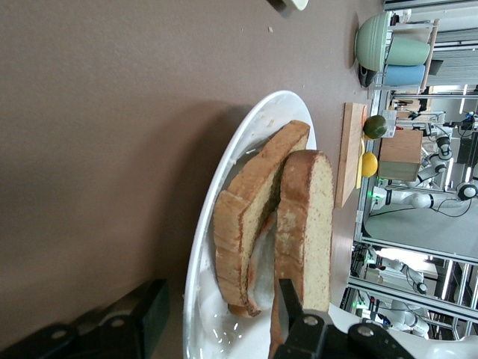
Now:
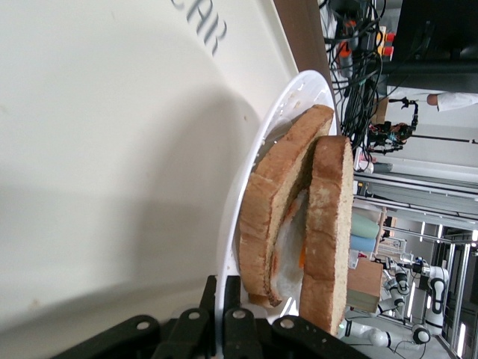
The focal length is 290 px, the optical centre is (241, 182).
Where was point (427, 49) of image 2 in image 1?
out of view
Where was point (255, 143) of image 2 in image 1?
moved
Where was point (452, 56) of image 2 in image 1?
out of view
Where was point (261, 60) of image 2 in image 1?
out of view
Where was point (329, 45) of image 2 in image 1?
out of view
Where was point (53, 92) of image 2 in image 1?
out of view
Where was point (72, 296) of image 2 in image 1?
out of view
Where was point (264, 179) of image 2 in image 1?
moved
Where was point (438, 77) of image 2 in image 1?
out of view
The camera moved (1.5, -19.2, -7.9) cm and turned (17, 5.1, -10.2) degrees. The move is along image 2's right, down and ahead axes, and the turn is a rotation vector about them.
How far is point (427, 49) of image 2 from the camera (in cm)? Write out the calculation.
In image 1: out of view, so can't triangulate
Depth by eye ≈ 81.5 cm
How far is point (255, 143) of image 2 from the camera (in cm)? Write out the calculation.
In image 1: it moved, so can't triangulate
Depth by eye ≈ 14.2 cm
